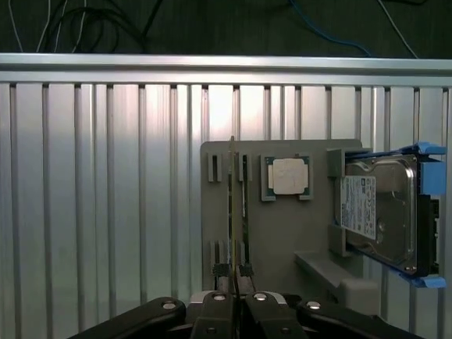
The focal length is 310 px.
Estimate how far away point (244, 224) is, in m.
0.372
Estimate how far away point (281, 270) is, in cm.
38.9
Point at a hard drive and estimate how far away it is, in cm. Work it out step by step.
Location: (383, 212)
Opposite edges: (386, 264), (387, 155)
Size in the image = sqrt((387 - 386)^2 + (264 - 155)^2) = 109 px
Real size ≈ 10.0 cm
Depth = focal length * real size / size in the image = 310 * 10.0 / 109 = 28.4 cm
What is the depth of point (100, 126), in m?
0.384
